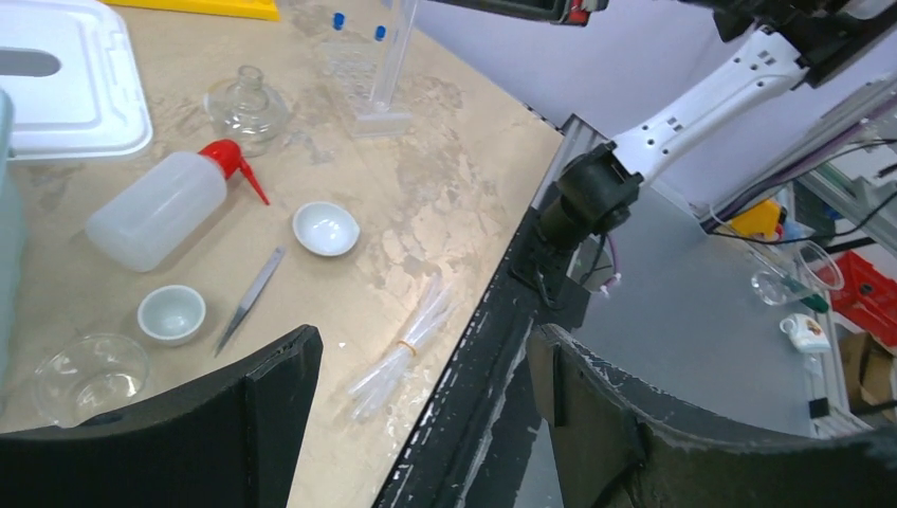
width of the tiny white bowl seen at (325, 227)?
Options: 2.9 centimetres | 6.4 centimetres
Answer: 6.4 centimetres
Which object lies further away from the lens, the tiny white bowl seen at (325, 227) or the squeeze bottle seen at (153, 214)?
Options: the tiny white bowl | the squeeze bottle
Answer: the tiny white bowl
